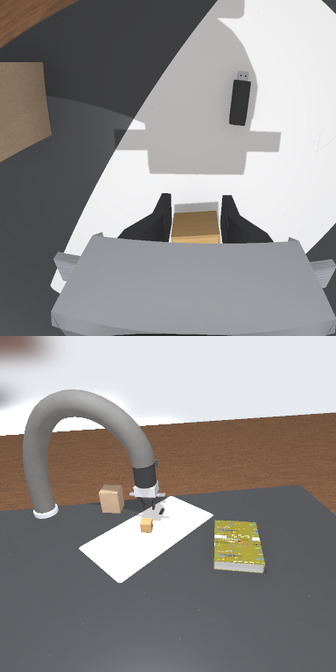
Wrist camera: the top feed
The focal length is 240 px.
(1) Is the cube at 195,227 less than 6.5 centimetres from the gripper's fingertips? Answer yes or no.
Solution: yes
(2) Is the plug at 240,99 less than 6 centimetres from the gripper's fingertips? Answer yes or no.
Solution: no
